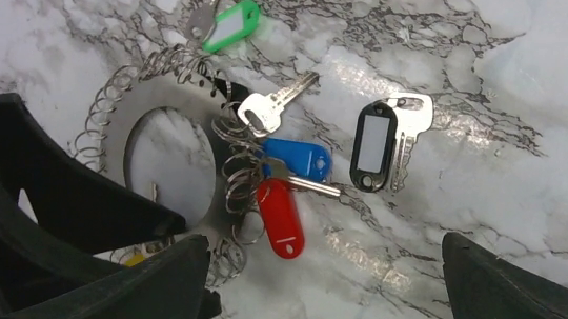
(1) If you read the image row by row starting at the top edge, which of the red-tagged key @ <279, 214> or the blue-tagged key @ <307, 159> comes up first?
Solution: the blue-tagged key
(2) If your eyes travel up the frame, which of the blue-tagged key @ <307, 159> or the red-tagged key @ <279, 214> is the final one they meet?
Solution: the blue-tagged key
